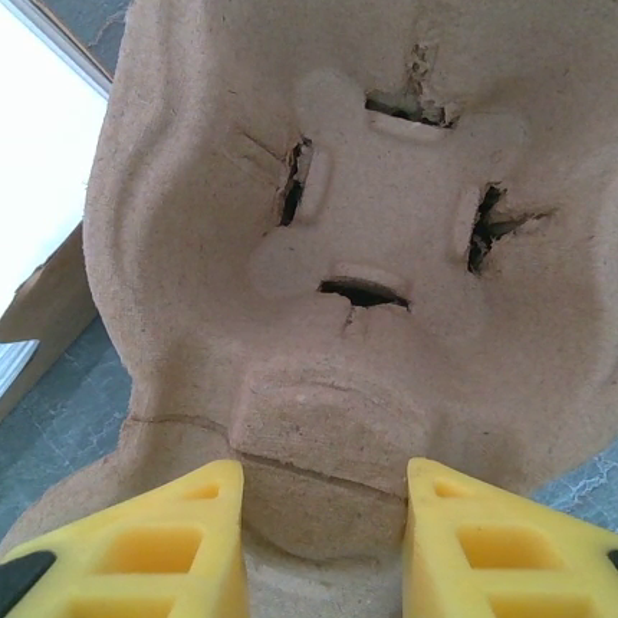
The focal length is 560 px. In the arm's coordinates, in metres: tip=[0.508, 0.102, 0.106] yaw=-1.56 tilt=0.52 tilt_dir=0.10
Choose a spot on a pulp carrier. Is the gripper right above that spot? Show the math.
Pulp carrier: pixel (408, 125)
Going straight down, the gripper lands at: (329, 488)
Gap right in the image ≈ 0.016 m
Gap up in the image ≈ 0.073 m
Image right, in the arm's axes = (cos(yaw), sin(yaw)) = (cos(-1.56), sin(-1.56)) = (0.011, -1.000)
Image up, in the arm's axes = (-sin(yaw), cos(yaw)) = (1.000, 0.011)
Move = gap right × image right + gap up × image up = 0.016 × (0.011, -1.000) + 0.073 × (1.000, 0.011) = (0.073, -0.015) m
Goal = tip + move = (0.508, 0.102) + (0.073, -0.015) = (0.581, 0.087) m
Length of the move = √(0.073² + (-0.015)²) = 0.075 m
Lined up (within 0.02 m)? 0.075 ≥ 0.02, so no
